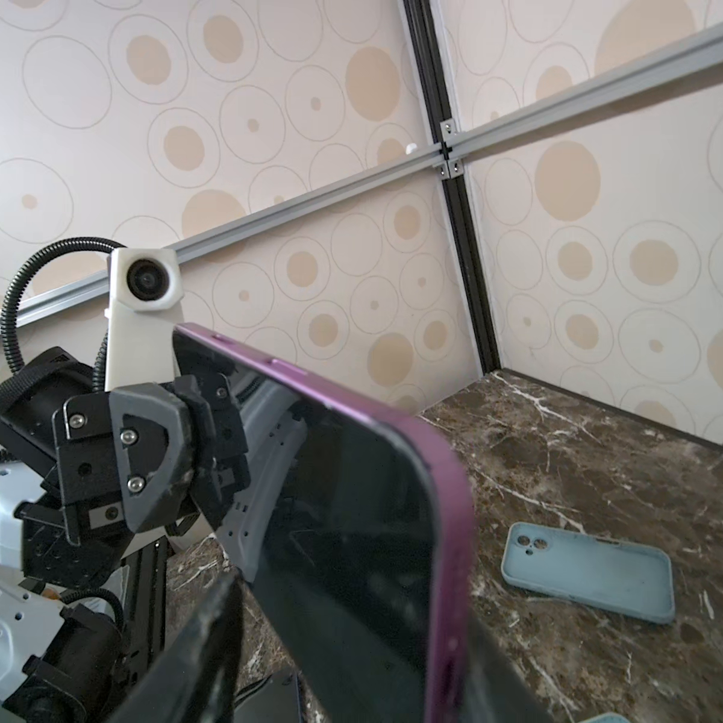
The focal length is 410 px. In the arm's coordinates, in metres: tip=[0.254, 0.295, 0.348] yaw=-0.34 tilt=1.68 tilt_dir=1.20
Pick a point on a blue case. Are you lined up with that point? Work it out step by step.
Blue case: pixel (582, 568)
Where the gripper would land, going straight down: (327, 590)
Offset right in the picture ≈ 0.173 m
Offset up in the picture ≈ 0.252 m
Picture right, in the arm's axes = (cos(yaw), sin(yaw)) = (cos(-0.34), sin(-0.34)) = (0.943, -0.333)
Picture up, in the arm's axes = (-sin(yaw), cos(yaw)) = (0.333, 0.943)
Move = offset right × picture right + offset up × picture up = 0.173 × (0.943, -0.333) + 0.252 × (0.333, 0.943) = (0.247, 0.180) m
Goal = tip + move = (0.254, 0.295) + (0.247, 0.180) = (0.501, 0.475) m
Distance to move = √(0.247² + 0.180²) = 0.306 m
Lined up (within 0.02 m)? 0.306 ≥ 0.02, so no
